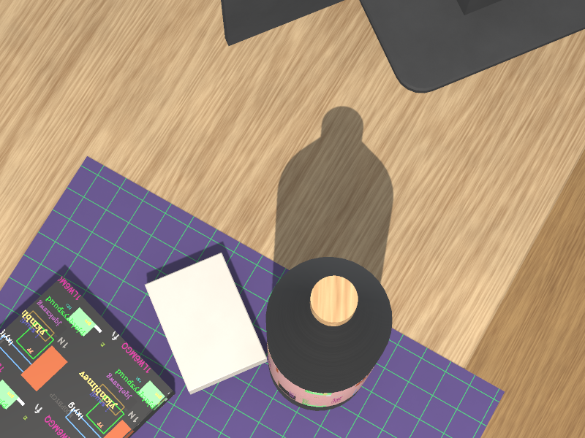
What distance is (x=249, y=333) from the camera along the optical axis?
1.04 m

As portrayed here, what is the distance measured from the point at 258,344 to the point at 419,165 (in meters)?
0.23

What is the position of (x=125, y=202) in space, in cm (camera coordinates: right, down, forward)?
(-15.2, -1.5, 109.8)

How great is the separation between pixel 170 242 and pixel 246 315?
103 millimetres

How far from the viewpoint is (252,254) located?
3.569 ft

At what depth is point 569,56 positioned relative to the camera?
1.14 metres

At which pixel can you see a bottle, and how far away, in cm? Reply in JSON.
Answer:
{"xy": [325, 331], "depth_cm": 78.7}

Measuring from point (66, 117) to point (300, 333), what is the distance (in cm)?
41.8

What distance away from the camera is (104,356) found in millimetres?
1038

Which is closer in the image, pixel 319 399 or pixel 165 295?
pixel 319 399

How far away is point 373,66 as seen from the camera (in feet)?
3.72

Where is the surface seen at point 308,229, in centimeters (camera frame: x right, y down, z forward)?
(1.4, 1.0, 109.5)

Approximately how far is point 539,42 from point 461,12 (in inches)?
3.08

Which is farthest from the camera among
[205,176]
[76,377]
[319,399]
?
[205,176]

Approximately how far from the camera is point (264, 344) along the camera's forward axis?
1069mm

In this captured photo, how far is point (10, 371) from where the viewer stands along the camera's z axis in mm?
1034

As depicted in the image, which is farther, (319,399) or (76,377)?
(76,377)

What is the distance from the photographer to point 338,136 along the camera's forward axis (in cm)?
111.7
